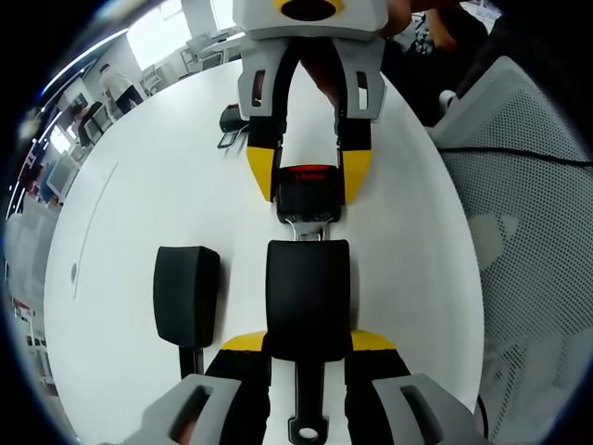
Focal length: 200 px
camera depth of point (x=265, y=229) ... 15.2 centimeters.
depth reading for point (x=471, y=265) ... 12.7 centimeters.
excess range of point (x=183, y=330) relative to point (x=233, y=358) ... 3.1 centimeters.
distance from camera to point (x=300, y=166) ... 14.2 centimeters.
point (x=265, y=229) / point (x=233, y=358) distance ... 10.1 centimeters.
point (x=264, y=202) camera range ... 16.2 centimeters.
